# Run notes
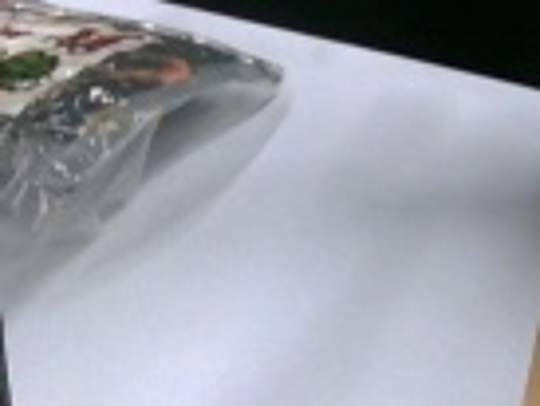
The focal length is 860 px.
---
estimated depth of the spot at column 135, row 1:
54 cm
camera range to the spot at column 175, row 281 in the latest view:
31 cm
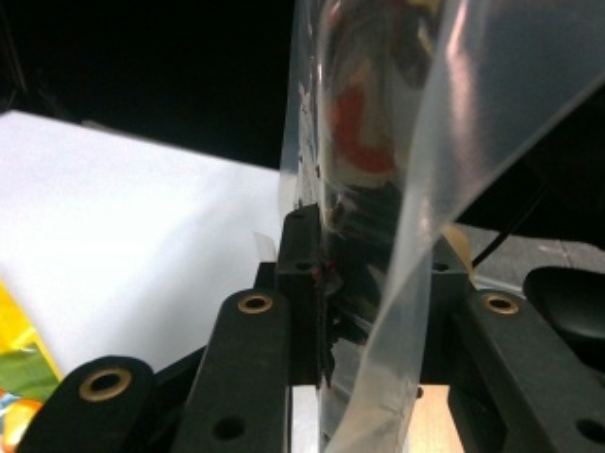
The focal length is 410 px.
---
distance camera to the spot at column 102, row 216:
38 cm
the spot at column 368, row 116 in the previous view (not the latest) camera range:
44 cm
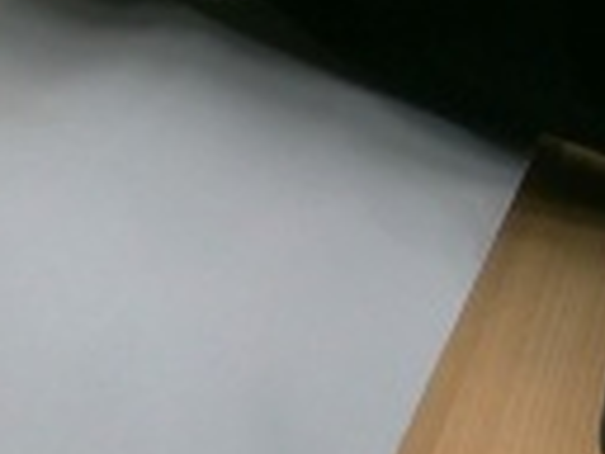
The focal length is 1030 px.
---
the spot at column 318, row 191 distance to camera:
29 cm
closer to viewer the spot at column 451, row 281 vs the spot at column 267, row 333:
The spot at column 267, row 333
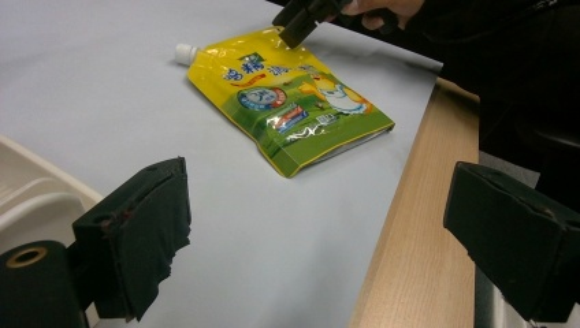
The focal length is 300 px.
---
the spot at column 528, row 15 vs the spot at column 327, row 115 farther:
The spot at column 528, row 15
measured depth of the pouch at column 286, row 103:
25 cm
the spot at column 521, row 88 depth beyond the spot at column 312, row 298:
18 cm
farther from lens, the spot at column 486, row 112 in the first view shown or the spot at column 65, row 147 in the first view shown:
The spot at column 486, row 112 in the first view shown
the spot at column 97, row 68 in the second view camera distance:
103 cm
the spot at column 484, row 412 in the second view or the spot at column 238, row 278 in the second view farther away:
The spot at column 238, row 278 in the second view
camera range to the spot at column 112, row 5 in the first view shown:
53 cm
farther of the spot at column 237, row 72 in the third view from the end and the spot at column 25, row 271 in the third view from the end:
The spot at column 237, row 72 in the third view from the end
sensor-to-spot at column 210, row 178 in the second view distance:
45 cm
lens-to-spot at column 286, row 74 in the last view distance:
29 cm
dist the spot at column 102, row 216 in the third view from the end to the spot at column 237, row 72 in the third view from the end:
58 cm
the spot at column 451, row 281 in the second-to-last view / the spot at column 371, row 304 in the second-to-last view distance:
3 cm
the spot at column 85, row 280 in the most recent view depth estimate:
6 cm
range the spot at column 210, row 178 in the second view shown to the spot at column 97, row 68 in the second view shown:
79 cm
